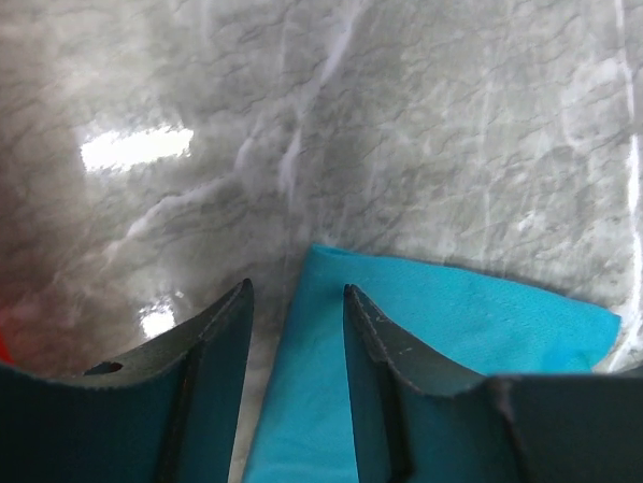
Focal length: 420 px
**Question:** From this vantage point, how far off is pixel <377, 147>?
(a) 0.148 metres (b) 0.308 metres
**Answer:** (a) 0.148 metres

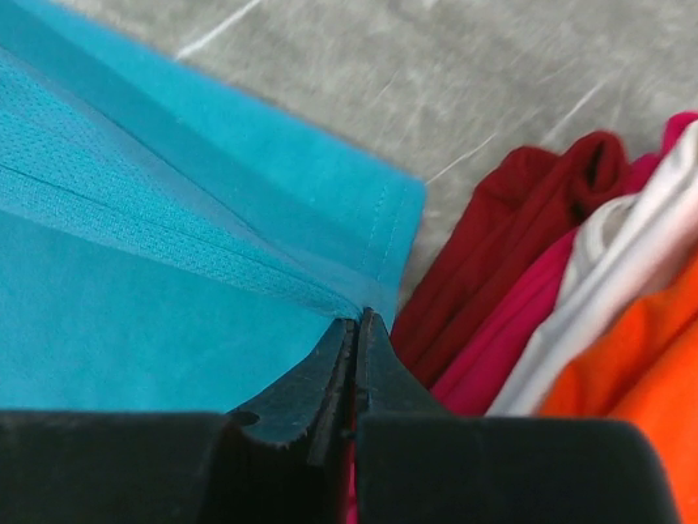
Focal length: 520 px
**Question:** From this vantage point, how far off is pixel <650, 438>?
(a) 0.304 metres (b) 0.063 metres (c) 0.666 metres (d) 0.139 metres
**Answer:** (d) 0.139 metres

